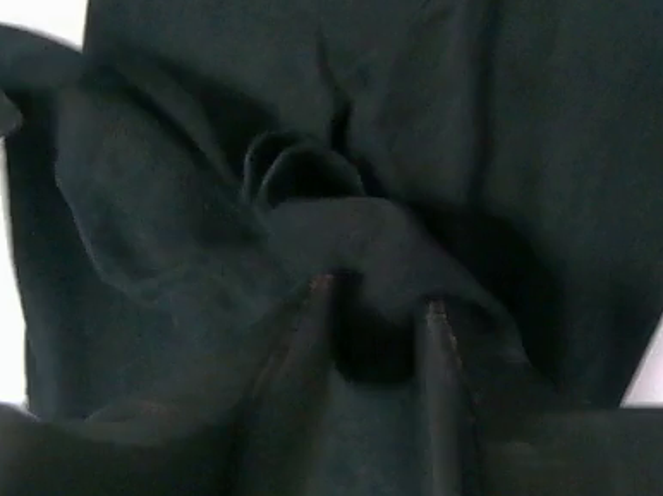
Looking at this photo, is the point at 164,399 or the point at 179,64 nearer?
the point at 164,399

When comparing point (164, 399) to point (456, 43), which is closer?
point (164, 399)

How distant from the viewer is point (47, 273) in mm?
293

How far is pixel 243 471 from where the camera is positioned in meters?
0.073

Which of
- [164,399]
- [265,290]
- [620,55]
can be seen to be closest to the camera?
[164,399]

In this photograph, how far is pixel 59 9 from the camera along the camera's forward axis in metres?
0.301

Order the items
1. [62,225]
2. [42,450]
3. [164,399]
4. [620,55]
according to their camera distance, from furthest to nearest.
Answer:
[62,225] → [620,55] → [164,399] → [42,450]

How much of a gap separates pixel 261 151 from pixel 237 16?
0.158 ft

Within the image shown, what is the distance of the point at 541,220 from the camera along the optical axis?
176 mm

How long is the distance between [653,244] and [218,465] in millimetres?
140

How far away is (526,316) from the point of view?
0.599 feet

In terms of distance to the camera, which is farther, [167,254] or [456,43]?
[167,254]

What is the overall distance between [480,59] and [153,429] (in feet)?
0.478

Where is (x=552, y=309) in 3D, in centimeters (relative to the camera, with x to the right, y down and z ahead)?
(6.0, 1.7, 17.9)

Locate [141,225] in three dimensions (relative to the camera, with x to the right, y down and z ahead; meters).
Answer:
(-0.067, -0.008, 0.248)

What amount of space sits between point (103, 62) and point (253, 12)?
0.081m

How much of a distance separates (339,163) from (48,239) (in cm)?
14.5

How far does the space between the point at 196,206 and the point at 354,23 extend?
0.087 m

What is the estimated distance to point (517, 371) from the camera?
9.0cm

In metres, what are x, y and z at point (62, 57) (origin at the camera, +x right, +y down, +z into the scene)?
(-0.111, -0.079, 0.287)

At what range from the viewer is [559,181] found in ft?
0.564

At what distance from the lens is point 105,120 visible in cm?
25.4

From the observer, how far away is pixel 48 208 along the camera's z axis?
0.284 metres
